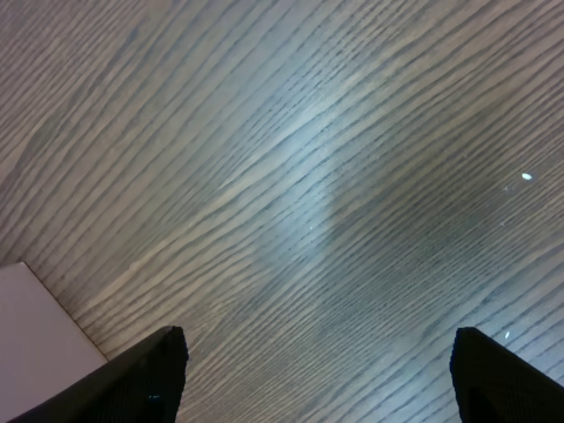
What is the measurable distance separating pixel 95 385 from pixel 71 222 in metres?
0.27

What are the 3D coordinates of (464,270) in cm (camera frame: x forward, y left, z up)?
(24.7, -12.3, -4.0)

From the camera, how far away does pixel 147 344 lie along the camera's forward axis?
3.26 inches

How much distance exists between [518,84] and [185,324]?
0.28 metres

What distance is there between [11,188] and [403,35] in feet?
1.00

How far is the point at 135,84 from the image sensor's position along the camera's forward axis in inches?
10.71

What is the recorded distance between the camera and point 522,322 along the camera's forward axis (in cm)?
24.5

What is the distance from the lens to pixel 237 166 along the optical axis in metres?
0.27

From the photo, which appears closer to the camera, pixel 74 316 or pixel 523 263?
pixel 523 263

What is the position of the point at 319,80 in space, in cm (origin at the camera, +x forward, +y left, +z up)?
(24.7, -2.5, 8.6)

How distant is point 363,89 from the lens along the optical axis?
24.2 cm

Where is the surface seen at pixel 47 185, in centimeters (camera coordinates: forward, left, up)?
(29.8, 17.4, 2.0)

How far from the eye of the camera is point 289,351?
0.28 meters

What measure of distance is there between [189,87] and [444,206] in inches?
7.45

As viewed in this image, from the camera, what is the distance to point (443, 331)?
0.841ft

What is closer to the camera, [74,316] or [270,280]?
[270,280]

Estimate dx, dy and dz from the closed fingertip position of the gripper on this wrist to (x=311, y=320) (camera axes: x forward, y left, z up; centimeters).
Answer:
(18.0, -1.5, -4.4)

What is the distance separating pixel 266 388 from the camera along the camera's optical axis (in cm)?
29.0

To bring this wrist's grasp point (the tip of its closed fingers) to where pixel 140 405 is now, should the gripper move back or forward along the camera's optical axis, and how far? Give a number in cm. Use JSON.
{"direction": "back", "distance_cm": 1.8}

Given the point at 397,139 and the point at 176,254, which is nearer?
the point at 397,139

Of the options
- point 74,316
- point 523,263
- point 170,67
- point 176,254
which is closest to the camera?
point 523,263

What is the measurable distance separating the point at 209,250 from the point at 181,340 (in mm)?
186

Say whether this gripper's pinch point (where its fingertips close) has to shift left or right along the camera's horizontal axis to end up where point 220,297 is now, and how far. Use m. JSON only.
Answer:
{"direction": "left", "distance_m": 0.052}

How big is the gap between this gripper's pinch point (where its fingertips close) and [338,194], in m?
0.17

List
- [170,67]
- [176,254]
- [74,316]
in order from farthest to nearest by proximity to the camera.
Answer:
1. [74,316]
2. [176,254]
3. [170,67]

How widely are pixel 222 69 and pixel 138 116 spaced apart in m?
0.07

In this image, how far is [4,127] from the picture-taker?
0.976ft
